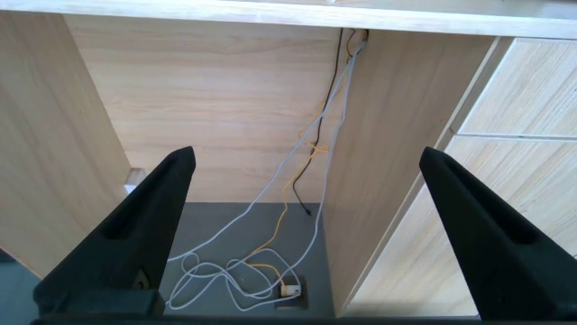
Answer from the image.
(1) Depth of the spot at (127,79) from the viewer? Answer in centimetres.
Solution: Approx. 85.0 centimetres
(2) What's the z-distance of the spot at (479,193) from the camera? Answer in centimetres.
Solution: Approx. 10.2 centimetres
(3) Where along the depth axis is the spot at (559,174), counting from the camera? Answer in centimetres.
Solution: Approx. 43.8 centimetres
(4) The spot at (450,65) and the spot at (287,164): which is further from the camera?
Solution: The spot at (287,164)
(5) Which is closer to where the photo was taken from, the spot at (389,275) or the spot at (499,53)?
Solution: The spot at (499,53)
